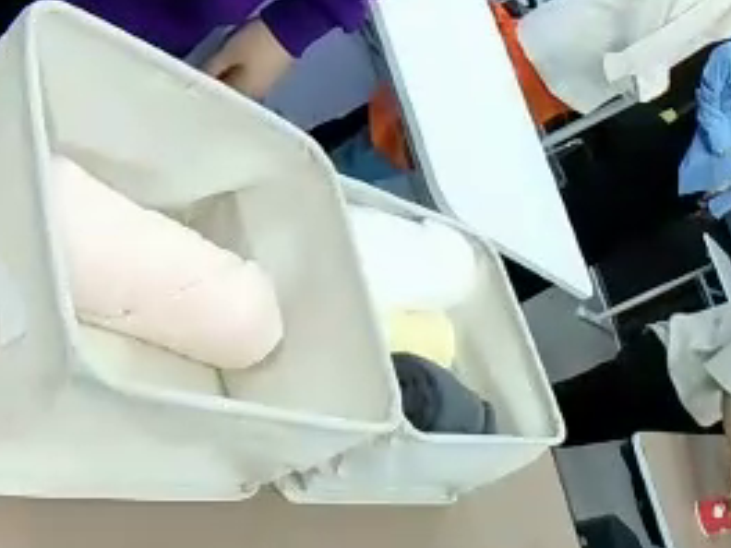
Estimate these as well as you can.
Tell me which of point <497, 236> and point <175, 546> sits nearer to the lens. point <175, 546>
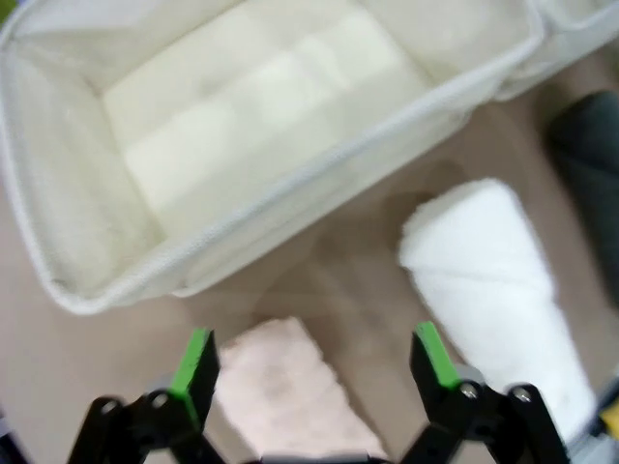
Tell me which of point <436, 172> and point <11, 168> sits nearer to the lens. point <11, 168>
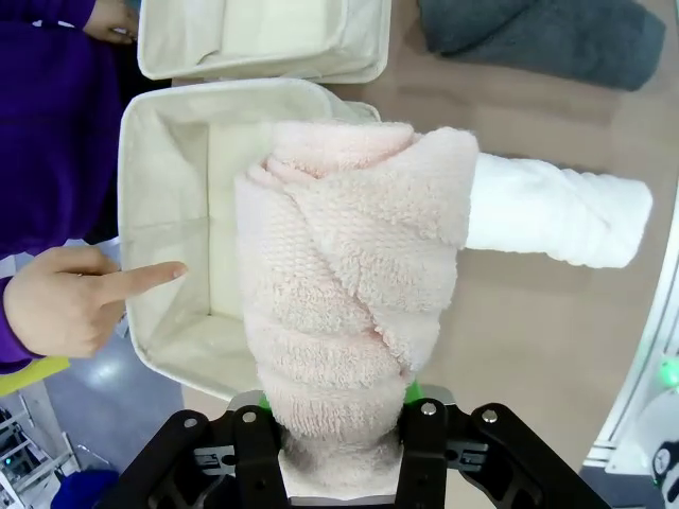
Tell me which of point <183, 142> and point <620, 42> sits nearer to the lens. point <620, 42>
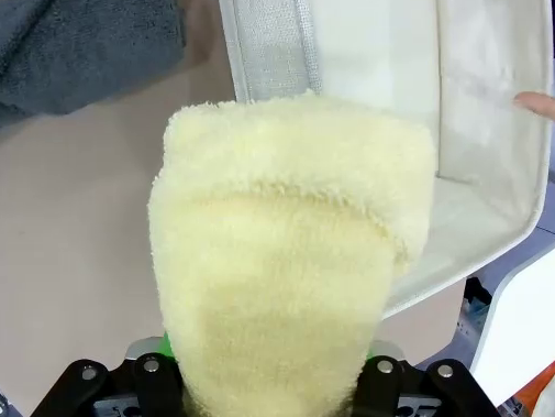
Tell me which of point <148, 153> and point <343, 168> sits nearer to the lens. point <343, 168>
